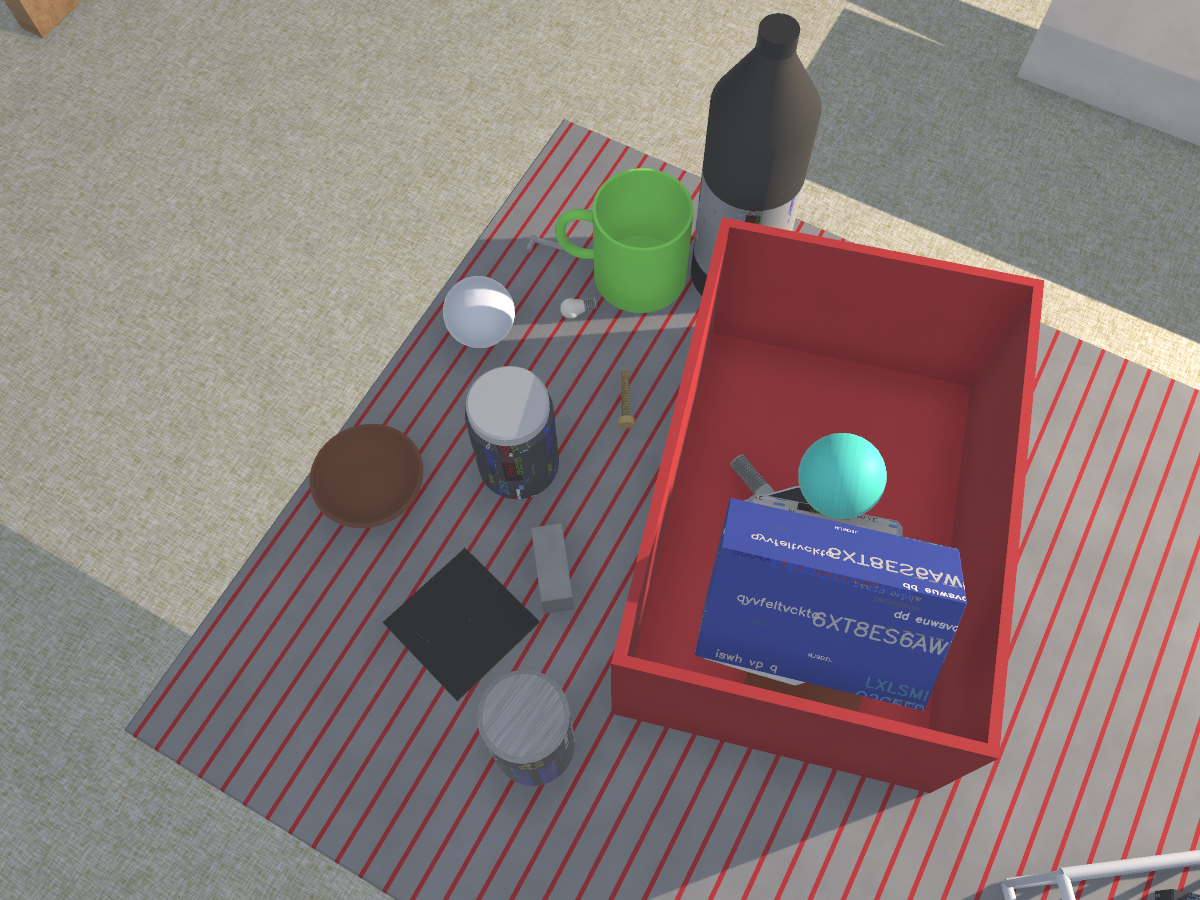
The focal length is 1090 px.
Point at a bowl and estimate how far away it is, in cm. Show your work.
Position in the image: (366, 476)
Endpoints: (310, 476), (422, 476)
Apparent size = 422 − 310 = 112 px
Physical size ≈ 9.9 cm
Distance = focal length × physical size / apparent size = 1090 × 9.9 / 112 = 96.3 cm
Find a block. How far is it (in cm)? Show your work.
Position in the image: (552, 568)
Endpoints: (545, 525), (558, 611)
Apparent size = √((558 − 545)² + (611 − 525)²) = 87 px
Physical size ≈ 7.3 cm
Distance = focal length × physical size / apparent size = 1090 × 7.3 / 87 = 91.5 cm
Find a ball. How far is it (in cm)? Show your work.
Position in the image: (842, 475)
Endpoints: (798, 476), (885, 476)
Apparent size = 885 − 798 = 87 px
Physical size ≈ 6.4 cm
Distance = focal length × physical size / apparent size = 1090 × 6.4 / 87 = 80.2 cm
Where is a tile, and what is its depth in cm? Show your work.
Position in the image: (461, 623)
Endpoints: (420, 661), (501, 584)
Apparent size = √((501 − 420)² + (661 − 584)²) = 112 px
Physical size ≈ 9.3 cm
Distance = focal length × physical size / apparent size = 1090 × 9.3 / 112 = 90.5 cm
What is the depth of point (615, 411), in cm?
100.9
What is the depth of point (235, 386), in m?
1.759
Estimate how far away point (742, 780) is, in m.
0.870
